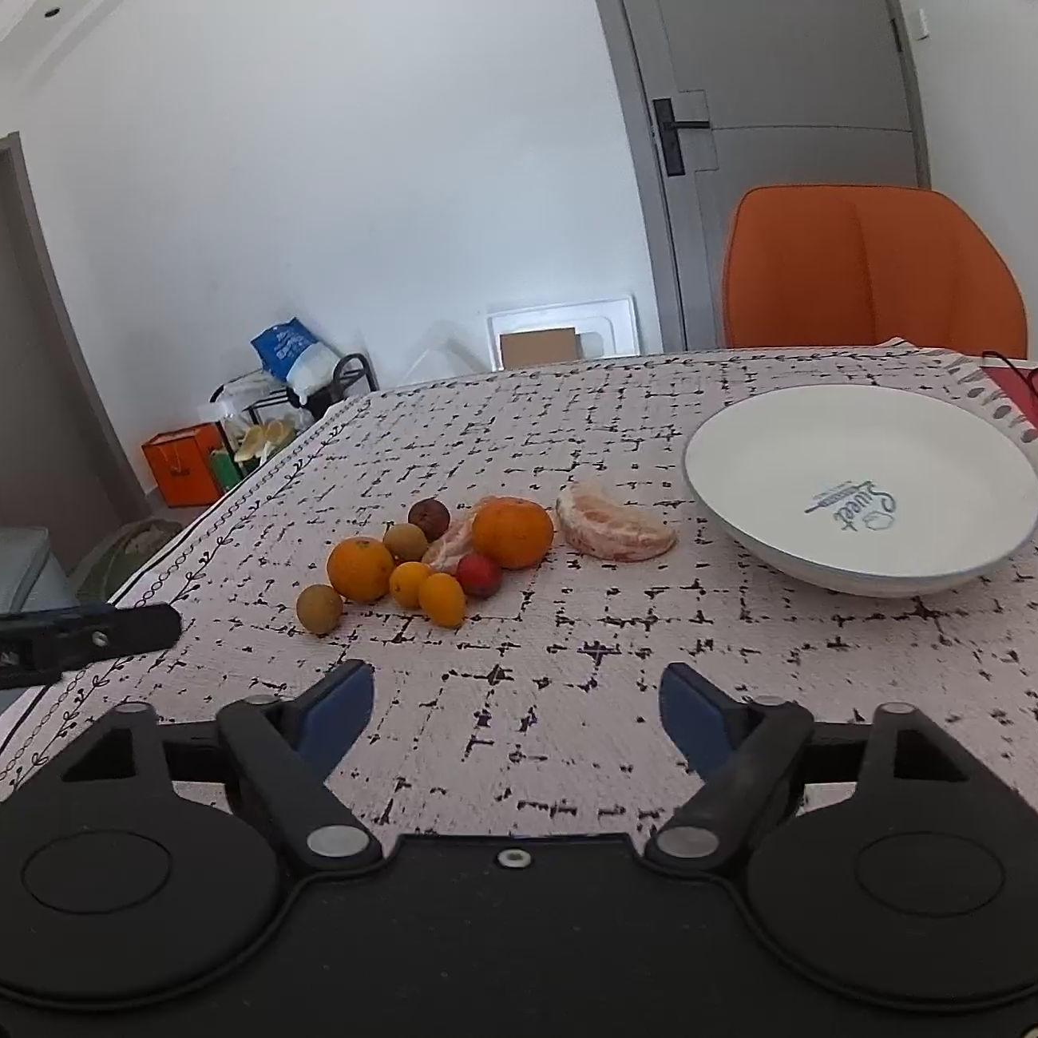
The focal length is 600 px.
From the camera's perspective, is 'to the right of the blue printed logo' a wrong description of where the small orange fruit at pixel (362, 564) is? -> Yes.
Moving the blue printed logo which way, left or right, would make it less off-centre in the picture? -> Left.
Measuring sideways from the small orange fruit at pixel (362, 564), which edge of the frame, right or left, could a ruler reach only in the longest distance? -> Right.
